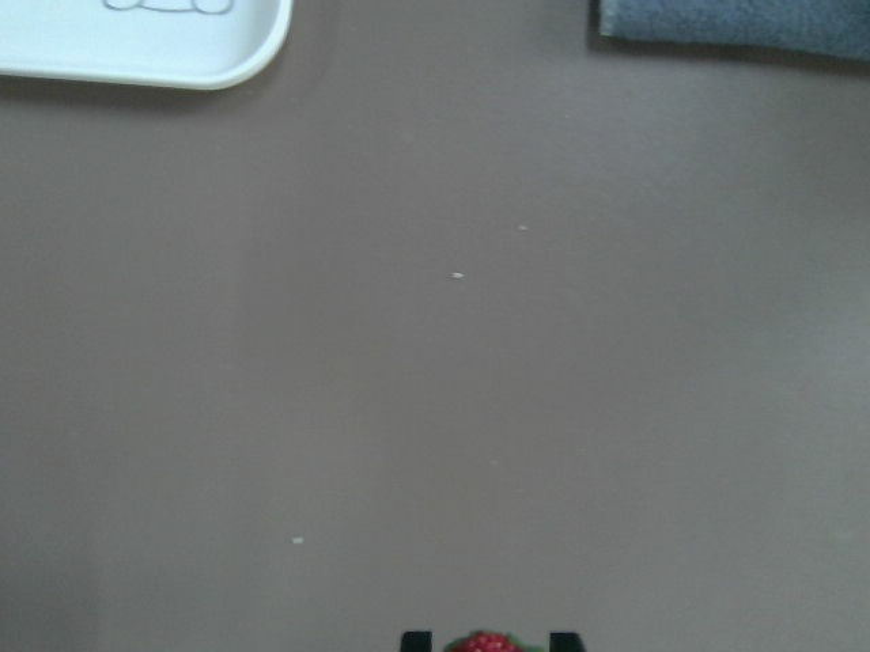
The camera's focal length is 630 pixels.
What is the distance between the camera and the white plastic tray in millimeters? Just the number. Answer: 265
